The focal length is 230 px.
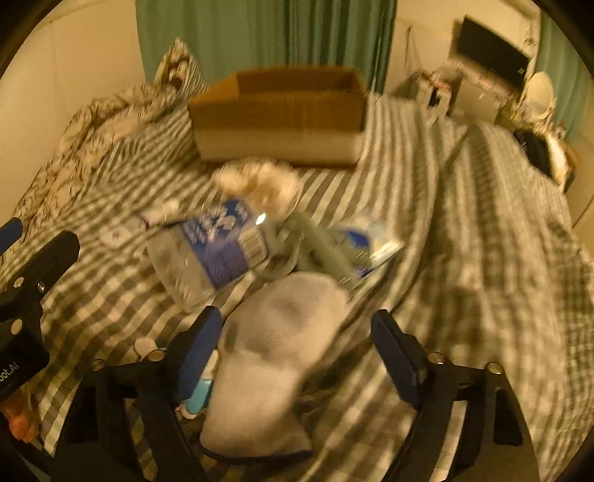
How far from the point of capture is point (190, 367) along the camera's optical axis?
70 millimetres

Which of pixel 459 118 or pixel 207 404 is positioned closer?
pixel 207 404

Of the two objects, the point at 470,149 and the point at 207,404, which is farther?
the point at 470,149

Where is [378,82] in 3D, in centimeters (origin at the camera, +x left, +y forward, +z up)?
(-74.0, 158.3, 152.9)

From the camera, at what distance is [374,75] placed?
1.546 m

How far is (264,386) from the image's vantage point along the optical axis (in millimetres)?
100

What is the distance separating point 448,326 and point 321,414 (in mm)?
109

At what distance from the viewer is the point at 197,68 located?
0.492m

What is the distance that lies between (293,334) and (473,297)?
136 millimetres

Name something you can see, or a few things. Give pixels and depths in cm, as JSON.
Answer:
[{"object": "white sock", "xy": [282, 334], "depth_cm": 10.5}]

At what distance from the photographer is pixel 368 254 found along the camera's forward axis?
15.9cm

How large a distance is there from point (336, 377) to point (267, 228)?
0.122m

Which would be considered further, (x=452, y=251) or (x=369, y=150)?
(x=369, y=150)

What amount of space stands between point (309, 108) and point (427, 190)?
0.575 ft

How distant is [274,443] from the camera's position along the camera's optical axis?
0.090 m

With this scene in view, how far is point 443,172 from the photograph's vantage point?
0.284 m

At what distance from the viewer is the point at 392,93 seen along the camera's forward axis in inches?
63.05

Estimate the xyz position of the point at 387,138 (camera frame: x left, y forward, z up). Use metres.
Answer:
(-0.161, 0.352, 0.199)
